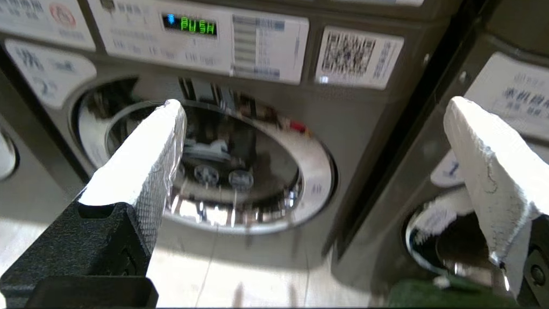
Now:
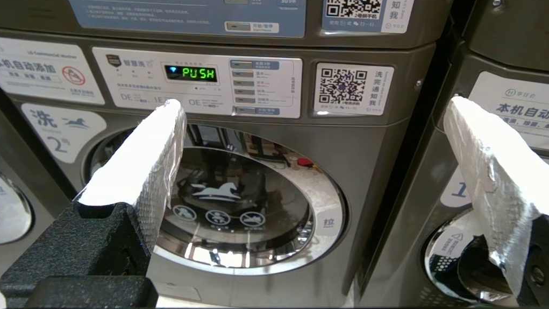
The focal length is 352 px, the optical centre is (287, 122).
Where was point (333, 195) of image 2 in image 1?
[324, 162]
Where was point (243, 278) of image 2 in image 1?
[225, 235]
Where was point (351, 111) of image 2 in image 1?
[353, 81]
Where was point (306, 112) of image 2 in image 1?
[307, 78]
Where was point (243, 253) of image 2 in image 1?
[229, 210]
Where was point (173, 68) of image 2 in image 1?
[171, 17]
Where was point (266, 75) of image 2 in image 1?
[270, 34]
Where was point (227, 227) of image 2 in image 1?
[214, 184]
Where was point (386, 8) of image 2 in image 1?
out of view
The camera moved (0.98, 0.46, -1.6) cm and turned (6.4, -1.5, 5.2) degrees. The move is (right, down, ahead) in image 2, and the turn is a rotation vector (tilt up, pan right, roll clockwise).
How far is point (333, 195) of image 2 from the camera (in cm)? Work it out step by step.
In image 1: (324, 162)
Lens distortion: small
Without the rotation = (324, 162) rotated by (-6.4, 1.5, -5.2) degrees = (339, 199)
Disparity in x = 339 - 333 = 6 px, too small to triangulate
Estimated depth ≈ 66.9 cm
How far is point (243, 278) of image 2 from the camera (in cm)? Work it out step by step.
In image 1: (225, 235)
Lens distortion: small
Without the rotation = (225, 235) rotated by (-6.4, 1.5, -5.2) degrees = (245, 285)
Disparity in y = 285 - 278 = 7 px, too small to triangulate
Estimated depth ≈ 95.2 cm
